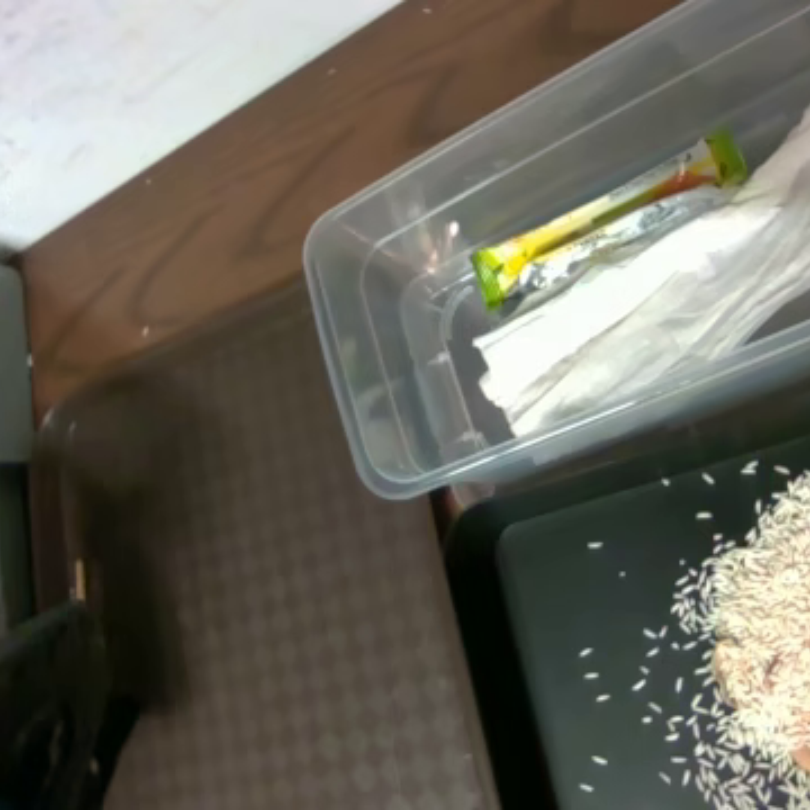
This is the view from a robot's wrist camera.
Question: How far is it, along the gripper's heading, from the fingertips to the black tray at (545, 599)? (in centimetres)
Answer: I'd say 21cm.

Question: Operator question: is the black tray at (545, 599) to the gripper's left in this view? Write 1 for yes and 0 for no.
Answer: 0

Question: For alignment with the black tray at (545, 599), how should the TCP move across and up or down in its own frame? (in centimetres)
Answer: It's 4cm to the right and 16cm down.

